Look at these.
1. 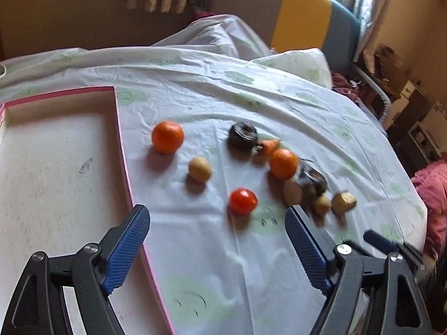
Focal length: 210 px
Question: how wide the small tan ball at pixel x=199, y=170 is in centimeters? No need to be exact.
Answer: 3 centimetres

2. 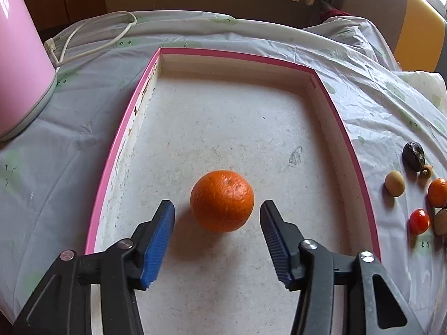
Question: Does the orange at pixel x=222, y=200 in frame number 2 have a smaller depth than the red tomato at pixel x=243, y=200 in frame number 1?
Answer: yes

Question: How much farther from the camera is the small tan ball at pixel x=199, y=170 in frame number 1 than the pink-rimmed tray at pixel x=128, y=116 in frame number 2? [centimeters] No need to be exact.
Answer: 7 centimetres

